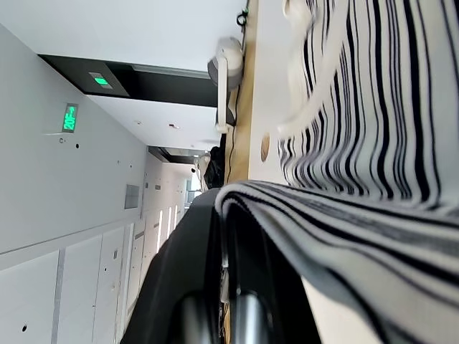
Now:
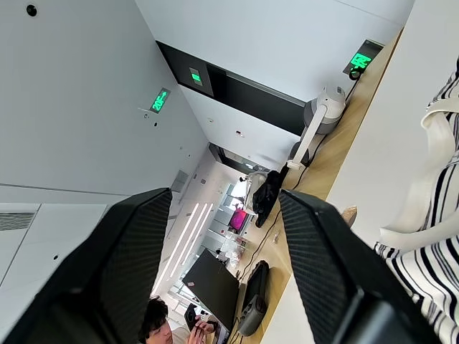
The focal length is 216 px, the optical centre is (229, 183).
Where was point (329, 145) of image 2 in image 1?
[242, 96]
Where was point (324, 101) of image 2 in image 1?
[222, 53]
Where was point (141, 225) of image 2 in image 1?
on the gripper
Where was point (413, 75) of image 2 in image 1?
out of view
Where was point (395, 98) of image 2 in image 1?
[269, 18]
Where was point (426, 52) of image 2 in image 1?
out of view
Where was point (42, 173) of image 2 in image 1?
out of view
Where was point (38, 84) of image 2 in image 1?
out of view
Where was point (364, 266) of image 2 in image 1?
on the gripper
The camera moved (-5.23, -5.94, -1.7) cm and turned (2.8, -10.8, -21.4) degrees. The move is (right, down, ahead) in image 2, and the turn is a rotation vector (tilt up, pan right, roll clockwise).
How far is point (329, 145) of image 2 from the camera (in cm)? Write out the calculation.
Same point in image 1: (242, 96)
Lens distortion: small
With the camera's turn undone = (242, 96) rotated by (-2.8, 10.8, 21.4) degrees = (312, 123)
Parallax in y = 123 - 145 = -22 px
Pixels from centre = 123 - 183 = -60 px
Depth = (focal length · move down - pixels from centre · move ahead) / parallax = (216 · (-5.94) - (-60) · (-1.7)) / (-22) = (-1283.04 - 102) / (-22) = -1385.04 / (-22) = 63.0 cm
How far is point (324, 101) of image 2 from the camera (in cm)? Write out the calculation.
Same point in image 1: (222, 53)
Lens distortion: small
With the camera's turn undone = (222, 53) rotated by (-2.8, 10.8, 21.4) degrees = (308, 77)
Parallax in y = 77 - 101 = -24 px
Pixels from centre = 77 - 183 = -106 px
Depth = (focal length · move down - pixels from centre · move ahead) / parallax = (216 · (-5.94) - (-106) · (-1.7)) / (-24) = (-1283.04 - 180.2) / (-24) = -1463.24 / (-24) = 61.0 cm
